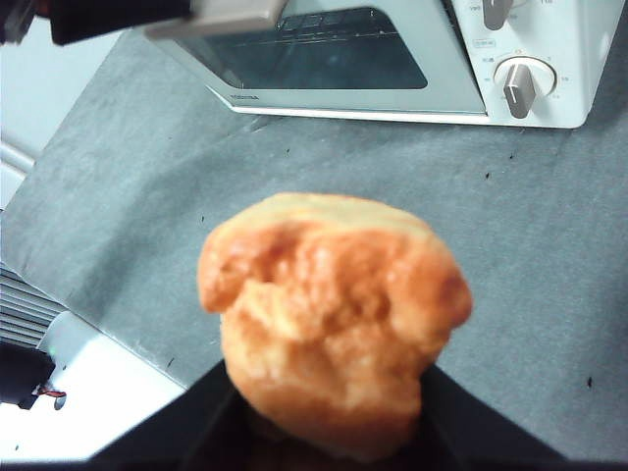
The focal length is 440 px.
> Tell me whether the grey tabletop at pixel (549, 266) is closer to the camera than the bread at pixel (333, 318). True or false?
false
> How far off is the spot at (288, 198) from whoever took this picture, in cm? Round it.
around 10 centimeters
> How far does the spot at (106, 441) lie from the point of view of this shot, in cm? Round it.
around 43 centimeters
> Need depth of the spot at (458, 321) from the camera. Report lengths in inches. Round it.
around 3 inches
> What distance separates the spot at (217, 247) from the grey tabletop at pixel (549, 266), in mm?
around 281 millimeters
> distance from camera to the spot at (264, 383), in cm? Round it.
around 7 centimeters
